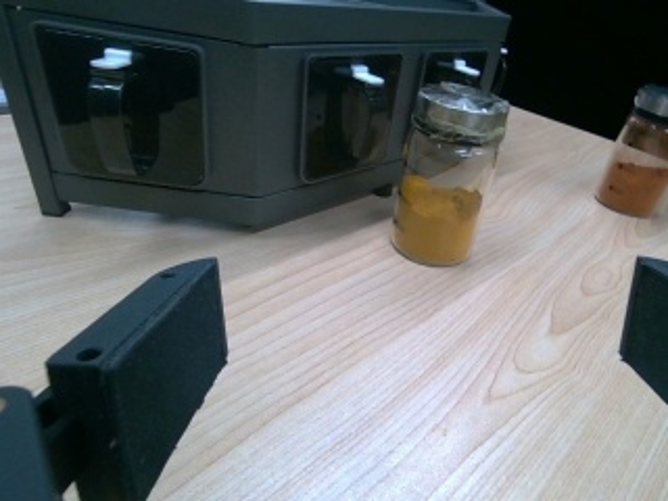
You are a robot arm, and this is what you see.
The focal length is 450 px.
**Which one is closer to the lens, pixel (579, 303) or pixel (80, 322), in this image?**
Pixel (80, 322).

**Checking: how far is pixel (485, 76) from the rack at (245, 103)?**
About 26.8 cm.

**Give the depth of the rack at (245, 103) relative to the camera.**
About 29.3 cm.

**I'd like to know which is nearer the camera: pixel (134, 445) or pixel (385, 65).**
Pixel (134, 445).

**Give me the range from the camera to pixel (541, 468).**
About 20.3 cm.

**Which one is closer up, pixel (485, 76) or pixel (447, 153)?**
Pixel (447, 153).

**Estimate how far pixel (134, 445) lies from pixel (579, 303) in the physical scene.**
About 31.8 cm.

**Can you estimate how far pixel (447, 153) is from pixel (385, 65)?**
About 10.2 cm.

